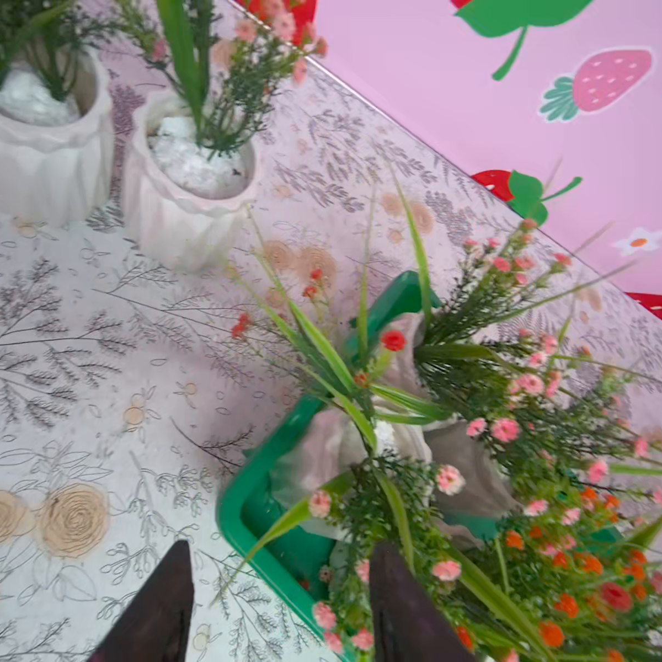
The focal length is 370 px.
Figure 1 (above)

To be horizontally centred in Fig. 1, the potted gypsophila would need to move right.
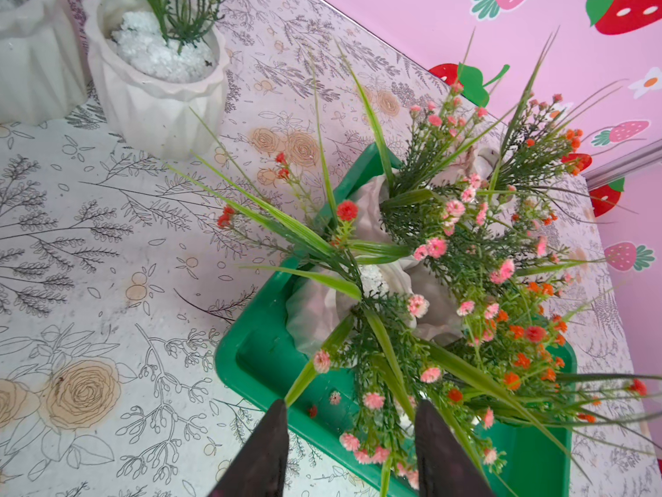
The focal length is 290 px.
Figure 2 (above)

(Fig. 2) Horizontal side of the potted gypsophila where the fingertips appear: right
